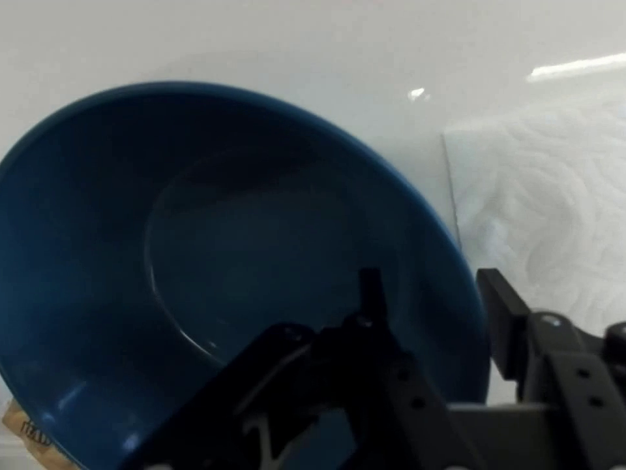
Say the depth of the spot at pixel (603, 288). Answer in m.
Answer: about 0.19 m
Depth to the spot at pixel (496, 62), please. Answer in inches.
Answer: about 7 in
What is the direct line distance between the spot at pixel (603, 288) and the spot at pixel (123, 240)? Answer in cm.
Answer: about 20 cm
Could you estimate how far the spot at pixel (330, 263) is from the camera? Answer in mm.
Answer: about 208 mm
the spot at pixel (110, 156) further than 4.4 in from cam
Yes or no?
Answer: yes
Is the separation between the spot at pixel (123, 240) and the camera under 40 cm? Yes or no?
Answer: yes
